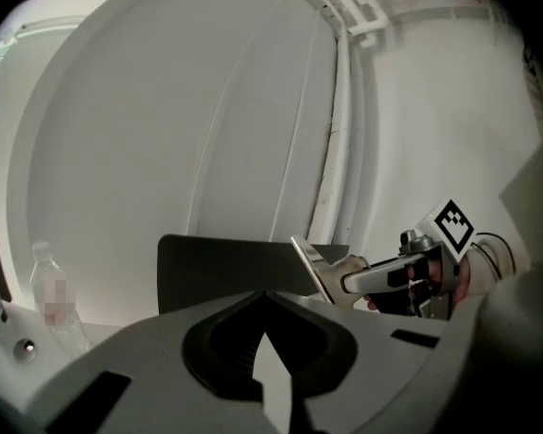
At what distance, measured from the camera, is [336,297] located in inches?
6.76

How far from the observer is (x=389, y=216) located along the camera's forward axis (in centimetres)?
79.0

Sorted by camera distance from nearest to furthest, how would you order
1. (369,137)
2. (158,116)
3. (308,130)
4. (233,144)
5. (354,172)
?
(158,116) < (233,144) < (308,130) < (354,172) < (369,137)

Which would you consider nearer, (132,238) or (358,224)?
(132,238)

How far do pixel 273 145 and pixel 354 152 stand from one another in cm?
55.2

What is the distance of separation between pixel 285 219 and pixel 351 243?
522 mm

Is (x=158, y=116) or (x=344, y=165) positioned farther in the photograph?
(x=344, y=165)

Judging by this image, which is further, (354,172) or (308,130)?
(354,172)

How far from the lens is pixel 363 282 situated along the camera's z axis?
5.99 inches

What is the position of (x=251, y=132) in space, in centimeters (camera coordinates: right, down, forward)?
(-6.0, -26.9, 41.8)

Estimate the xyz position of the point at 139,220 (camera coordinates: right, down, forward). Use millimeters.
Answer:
(-311, 5, 263)

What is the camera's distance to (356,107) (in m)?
0.732

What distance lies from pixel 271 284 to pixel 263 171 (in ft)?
1.210

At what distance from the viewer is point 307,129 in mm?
570

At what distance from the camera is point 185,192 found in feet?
1.085

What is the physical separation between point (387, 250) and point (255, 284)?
88.8 centimetres

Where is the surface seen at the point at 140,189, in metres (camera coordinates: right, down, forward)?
(-0.301, -0.068, 0.256)

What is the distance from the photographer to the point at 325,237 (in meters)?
0.629

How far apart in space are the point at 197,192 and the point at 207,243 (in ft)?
0.519

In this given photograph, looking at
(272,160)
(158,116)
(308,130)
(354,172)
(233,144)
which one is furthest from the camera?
(354,172)

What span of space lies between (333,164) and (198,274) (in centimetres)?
67.8

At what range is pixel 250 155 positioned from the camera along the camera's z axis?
432 millimetres

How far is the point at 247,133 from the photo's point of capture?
41.0 centimetres
